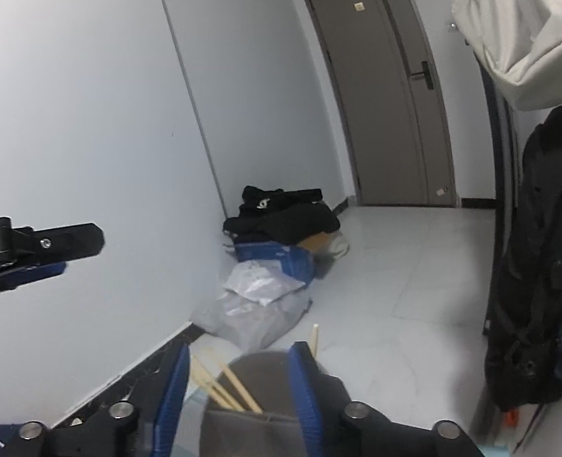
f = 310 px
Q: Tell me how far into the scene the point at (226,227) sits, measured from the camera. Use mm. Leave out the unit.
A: 1417
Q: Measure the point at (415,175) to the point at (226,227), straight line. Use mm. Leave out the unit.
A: 1660
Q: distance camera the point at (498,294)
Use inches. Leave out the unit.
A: 14.8
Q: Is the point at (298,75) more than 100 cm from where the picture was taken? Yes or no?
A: yes
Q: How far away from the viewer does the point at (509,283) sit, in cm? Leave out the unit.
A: 34.6
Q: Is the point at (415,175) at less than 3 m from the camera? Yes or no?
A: yes
